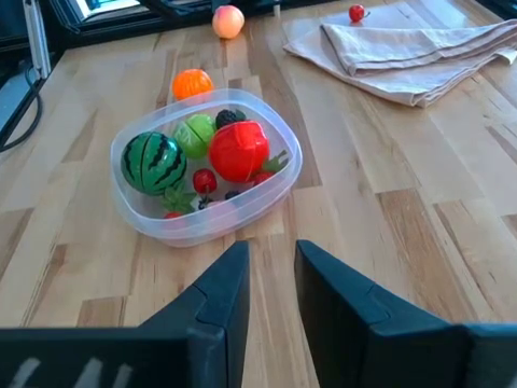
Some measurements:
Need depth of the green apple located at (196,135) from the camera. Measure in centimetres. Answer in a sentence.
The distance between the lens and the green apple located at (196,135) is 33 centimetres.
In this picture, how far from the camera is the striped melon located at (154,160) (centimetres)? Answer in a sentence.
Along the camera's viewing axis, the striped melon located at (154,160) is 30 centimetres out.
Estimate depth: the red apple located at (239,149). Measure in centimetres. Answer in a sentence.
The camera is separated from the red apple located at (239,149) by 30 centimetres.
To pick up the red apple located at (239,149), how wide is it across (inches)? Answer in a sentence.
The real width of the red apple located at (239,149) is roughly 2 inches.
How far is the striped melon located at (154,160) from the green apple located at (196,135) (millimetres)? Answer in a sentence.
The estimated distance from the green apple located at (196,135) to the striped melon located at (154,160) is 48 millimetres.
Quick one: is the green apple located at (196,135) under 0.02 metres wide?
no
